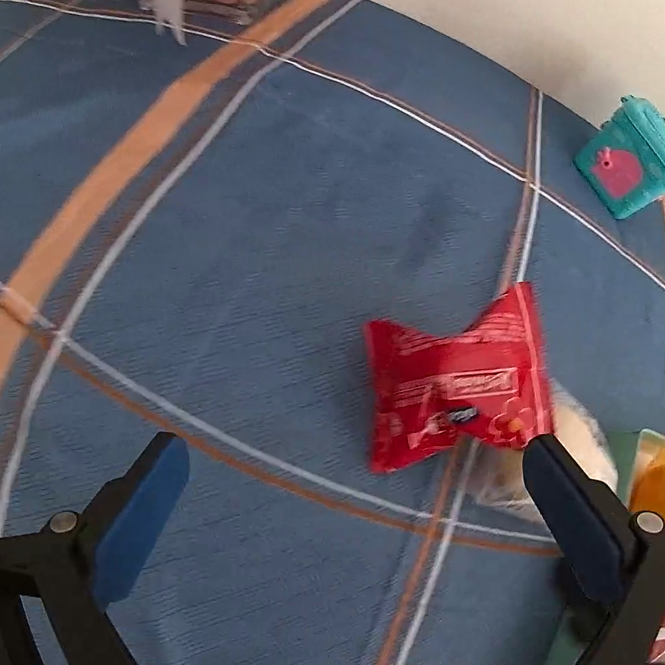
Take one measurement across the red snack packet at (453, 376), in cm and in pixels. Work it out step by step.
True size ≈ 7.4 cm
Edge pixels: (374, 391), (544, 361)
Size in pixels = √((544 - 374)² + (391 - 361)²) = 173 px
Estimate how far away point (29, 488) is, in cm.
12.0
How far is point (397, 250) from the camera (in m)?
0.21
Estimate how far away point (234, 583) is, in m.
0.14
